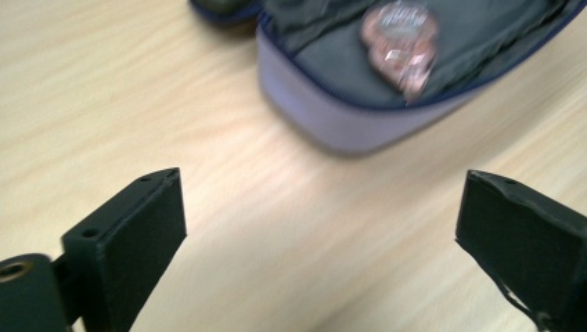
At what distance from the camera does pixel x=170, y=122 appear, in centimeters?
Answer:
19.2 cm
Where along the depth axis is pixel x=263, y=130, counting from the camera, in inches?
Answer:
7.3 in
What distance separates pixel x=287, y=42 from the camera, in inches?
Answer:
8.5 in
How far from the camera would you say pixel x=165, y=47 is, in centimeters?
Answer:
23.0 cm
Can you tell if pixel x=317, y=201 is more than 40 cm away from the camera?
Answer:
no
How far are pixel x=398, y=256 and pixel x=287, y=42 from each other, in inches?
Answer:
6.3 in
